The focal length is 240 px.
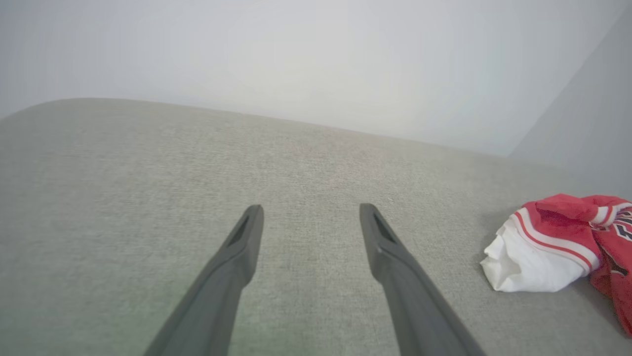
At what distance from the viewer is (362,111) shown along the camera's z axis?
19.85 inches

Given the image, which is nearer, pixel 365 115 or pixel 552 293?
pixel 552 293

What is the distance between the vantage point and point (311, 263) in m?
0.175

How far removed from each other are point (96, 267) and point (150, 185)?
76 millimetres

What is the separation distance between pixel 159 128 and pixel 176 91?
0.623 feet

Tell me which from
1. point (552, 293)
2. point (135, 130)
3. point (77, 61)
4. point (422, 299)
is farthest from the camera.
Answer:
point (77, 61)

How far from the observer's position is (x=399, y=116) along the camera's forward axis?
0.524 meters

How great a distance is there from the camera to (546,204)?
215 millimetres

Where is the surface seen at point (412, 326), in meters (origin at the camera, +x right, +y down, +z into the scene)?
(0.024, 0.037, 0.057)

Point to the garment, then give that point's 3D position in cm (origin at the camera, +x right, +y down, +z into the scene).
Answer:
(553, 242), at (22.1, 6.6, 21.3)

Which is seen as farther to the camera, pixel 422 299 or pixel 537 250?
pixel 537 250

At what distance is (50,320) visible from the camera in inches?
4.86

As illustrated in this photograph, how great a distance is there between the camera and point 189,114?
321 millimetres

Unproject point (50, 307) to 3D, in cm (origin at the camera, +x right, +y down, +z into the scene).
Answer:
(-15.1, 7.8, 12.8)

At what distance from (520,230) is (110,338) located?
0.316 metres

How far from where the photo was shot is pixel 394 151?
339 millimetres

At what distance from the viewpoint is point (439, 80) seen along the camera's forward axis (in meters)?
0.487

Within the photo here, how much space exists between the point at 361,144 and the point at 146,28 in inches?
14.87
